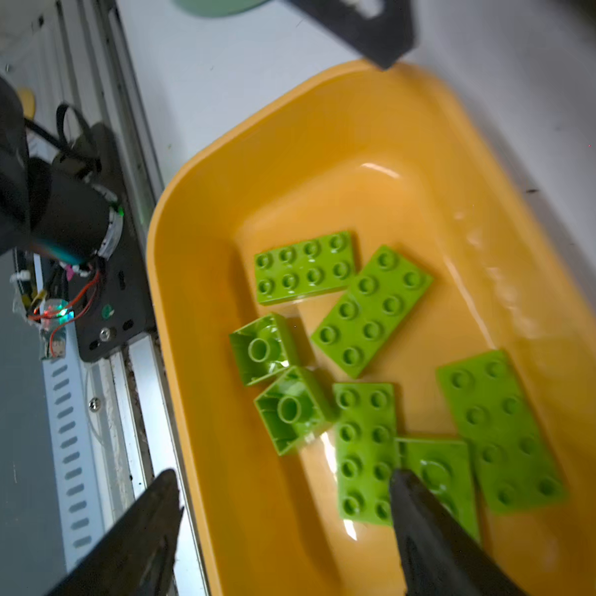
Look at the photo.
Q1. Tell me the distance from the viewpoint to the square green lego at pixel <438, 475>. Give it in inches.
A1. 6.2 inches

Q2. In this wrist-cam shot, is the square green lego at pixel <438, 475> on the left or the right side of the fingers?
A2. Right

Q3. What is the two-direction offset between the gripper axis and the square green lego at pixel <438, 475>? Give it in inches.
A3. Right 3.0 inches / down 2.1 inches

